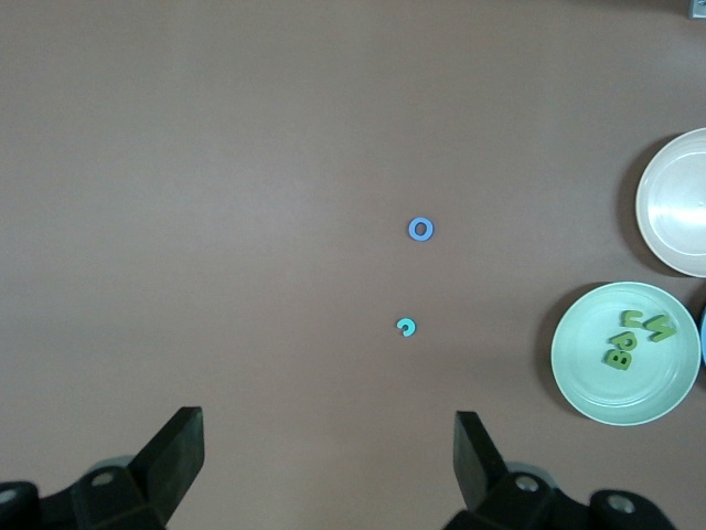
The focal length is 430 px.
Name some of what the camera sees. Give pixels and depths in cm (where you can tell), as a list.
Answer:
- cream plate (675, 216): 58.1 cm
- blue plate (704, 338)

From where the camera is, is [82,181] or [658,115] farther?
[82,181]

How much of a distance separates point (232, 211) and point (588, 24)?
0.553 metres

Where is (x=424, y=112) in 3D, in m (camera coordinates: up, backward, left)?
(0.218, -0.591, -0.094)

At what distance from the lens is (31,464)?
0.644 meters

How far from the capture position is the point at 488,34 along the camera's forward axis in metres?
0.582

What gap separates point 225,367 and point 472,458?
55.4 cm

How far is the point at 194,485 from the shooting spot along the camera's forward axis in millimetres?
635

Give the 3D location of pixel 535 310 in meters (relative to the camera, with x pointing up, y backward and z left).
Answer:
(-0.058, -0.601, -0.252)

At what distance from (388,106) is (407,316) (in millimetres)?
294

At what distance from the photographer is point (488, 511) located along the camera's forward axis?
9.1 cm

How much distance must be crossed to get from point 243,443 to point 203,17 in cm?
61.4

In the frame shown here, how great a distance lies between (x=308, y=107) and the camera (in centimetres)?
59.7

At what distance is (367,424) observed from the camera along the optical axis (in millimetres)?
619

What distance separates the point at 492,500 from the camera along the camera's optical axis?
9.9cm

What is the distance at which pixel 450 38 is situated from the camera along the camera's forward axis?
58.4cm

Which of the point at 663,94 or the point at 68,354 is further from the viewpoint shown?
the point at 68,354
